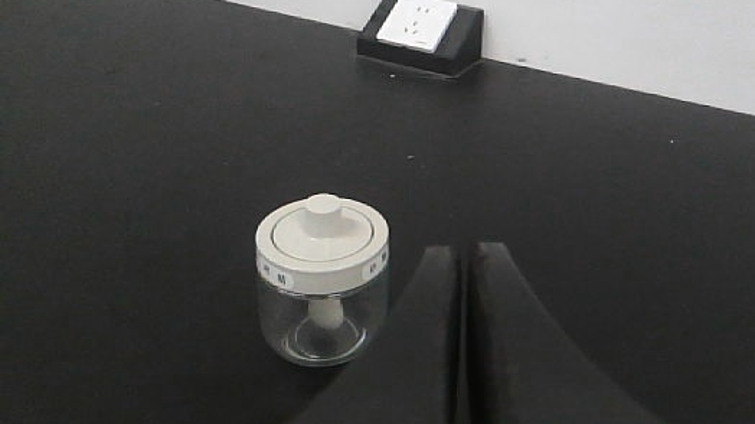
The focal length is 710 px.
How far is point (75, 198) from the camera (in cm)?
60.2
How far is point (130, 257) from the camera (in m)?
0.54
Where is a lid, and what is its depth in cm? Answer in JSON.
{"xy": [322, 244], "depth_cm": 42.5}
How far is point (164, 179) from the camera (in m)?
0.64
